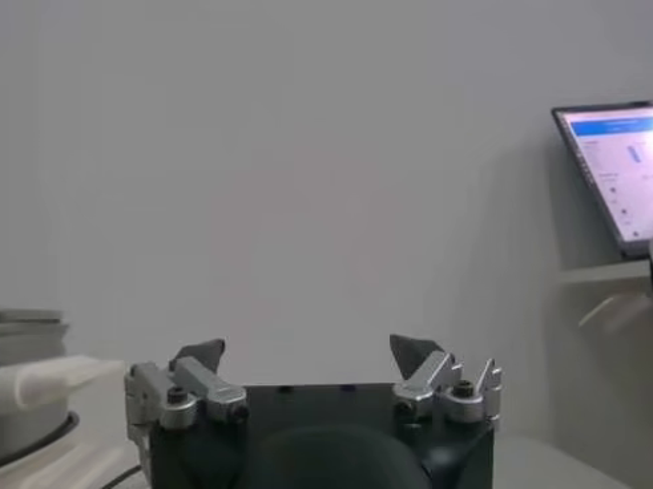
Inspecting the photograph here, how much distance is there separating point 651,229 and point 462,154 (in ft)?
0.83

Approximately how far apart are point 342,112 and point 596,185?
1.175 ft

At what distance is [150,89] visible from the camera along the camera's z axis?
0.63 meters

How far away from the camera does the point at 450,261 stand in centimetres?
63.9

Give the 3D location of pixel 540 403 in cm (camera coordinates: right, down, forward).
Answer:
(29.4, 21.9, 61.7)

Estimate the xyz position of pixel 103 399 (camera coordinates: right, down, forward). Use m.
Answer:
(-0.308, 0.213, 0.576)

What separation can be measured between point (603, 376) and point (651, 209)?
9.24 inches

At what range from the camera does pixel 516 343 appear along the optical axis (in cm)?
62.8

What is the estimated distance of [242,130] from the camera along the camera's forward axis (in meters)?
0.64

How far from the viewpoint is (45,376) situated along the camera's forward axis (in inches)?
8.71

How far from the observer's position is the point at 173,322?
604mm

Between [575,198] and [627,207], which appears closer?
[627,207]

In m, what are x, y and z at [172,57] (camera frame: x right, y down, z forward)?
(-0.231, -0.278, 0.640)

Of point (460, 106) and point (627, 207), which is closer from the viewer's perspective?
point (627, 207)

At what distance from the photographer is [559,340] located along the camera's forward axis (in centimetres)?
63.3

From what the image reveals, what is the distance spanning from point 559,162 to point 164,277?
604 millimetres

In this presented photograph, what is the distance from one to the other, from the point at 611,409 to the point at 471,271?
26.5cm

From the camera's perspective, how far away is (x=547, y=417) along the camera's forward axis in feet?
2.02

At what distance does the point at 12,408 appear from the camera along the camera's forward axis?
0.21 m

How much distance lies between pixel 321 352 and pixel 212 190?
0.913ft
